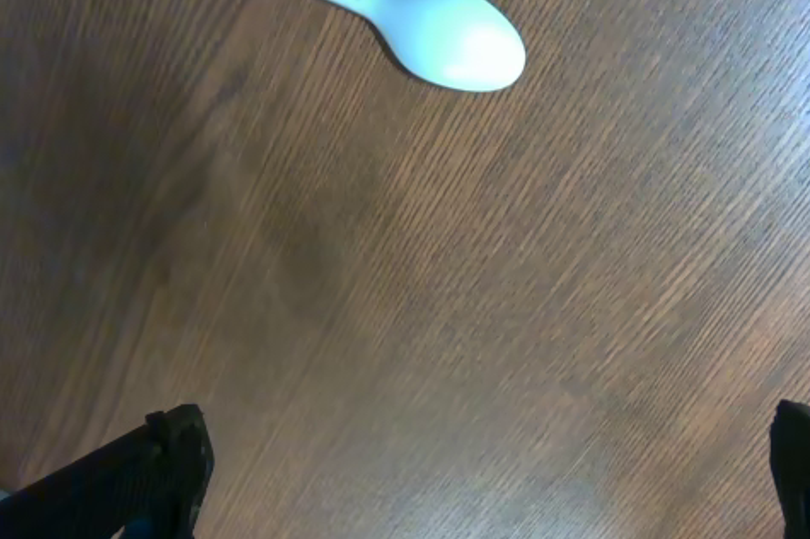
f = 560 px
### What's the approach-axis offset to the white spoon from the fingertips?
5.1 inches

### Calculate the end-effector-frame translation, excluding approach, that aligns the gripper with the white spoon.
0.4 inches to the left and 2.2 inches up

